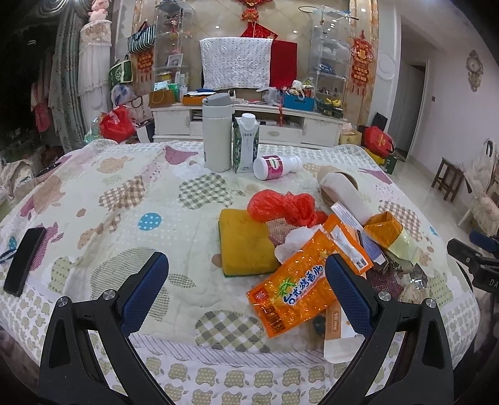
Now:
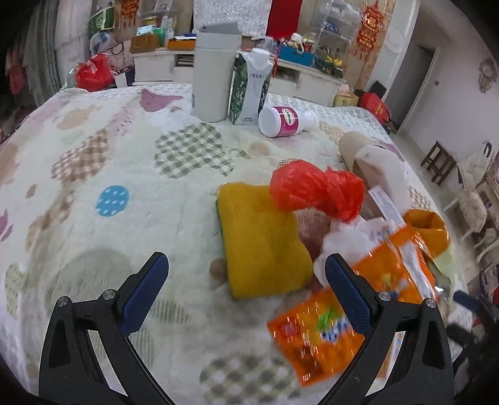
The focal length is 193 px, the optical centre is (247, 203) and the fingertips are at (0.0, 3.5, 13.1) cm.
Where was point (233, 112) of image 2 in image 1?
[235, 163]
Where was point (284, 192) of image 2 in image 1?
[254, 208]
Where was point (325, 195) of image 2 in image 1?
[283, 209]
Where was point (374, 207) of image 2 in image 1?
[336, 218]
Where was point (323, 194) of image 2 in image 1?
[282, 208]
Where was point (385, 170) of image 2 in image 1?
[336, 189]
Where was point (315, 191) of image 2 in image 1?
[275, 207]
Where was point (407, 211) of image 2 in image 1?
[369, 217]
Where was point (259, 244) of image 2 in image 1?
[242, 243]
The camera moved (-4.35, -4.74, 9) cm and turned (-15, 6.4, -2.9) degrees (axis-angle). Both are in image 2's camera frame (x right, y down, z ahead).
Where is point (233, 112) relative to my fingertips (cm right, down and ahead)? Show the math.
Match in image 1: (235, 163)
Lens distortion: small
Corrected for the turn = (235, 163) rotated by (15, -6.4, 2.9) degrees = (214, 104)
Disparity in x = 214 - 233 = -19 px
Pixels from centre = 214 - 247 = -33 px
Depth = (focal length * move right - pixels from centre * move ahead) / disparity = (193 * (-4.35) - (-33) * 9) / (-19) = (-839.55 - (-297)) / (-19) = -542.55 / (-19) = 28.6 cm
Right of the camera: about -2.2 cm
Down from the camera: about -14.8 cm
From the fingertips = (right, down, depth) - fingertips = (-2.2, -14.8, 28.6) - (0.0, 3.5, 13.1) = (-2.2, -18.3, 15.5) cm
If I closed now, would that point be between the fingertips? no
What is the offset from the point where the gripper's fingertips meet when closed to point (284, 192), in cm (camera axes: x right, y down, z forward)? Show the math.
Match in image 1: (254, 208)
Lens distortion: small
Corrected for the turn = (254, 208) rotated by (15, -6.4, 2.9) degrees = (233, 156)
Disparity in x = 233 - 284 = -51 px
Pixels from centre = 233 - 247 = -14 px
Depth = (focal length * move right - pixels from centre * move ahead) / disparity = (193 * (-4.35) - (-14) * 9) / (-51) = (-839.55 - (-126)) / (-51) = -713.55 / (-51) = 14.0 cm
Right of the camera = (x - centre x) * depth / focal length = (284 - 247) * 14.0 / 193 = 2.7 cm
Down from the camera = (y - centre y) * depth / focal length = (192 - 203) * 14.0 / 193 = -0.8 cm
From the fingertips = (right, down, depth) - fingertips = (2.7, -0.8, 14.0) - (0.0, 3.5, 13.1) = (2.7, -4.3, 0.9) cm
If I closed now, would that point be between the fingertips? no
